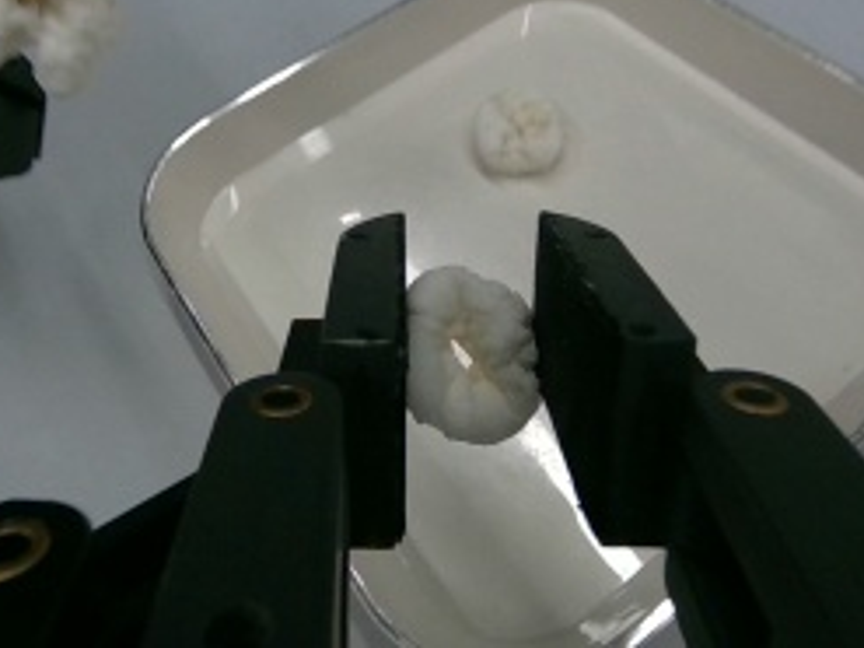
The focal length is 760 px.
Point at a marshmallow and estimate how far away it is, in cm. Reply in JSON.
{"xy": [470, 373], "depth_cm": 8.8}
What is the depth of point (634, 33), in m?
0.213
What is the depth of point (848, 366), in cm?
14.9
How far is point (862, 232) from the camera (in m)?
0.166
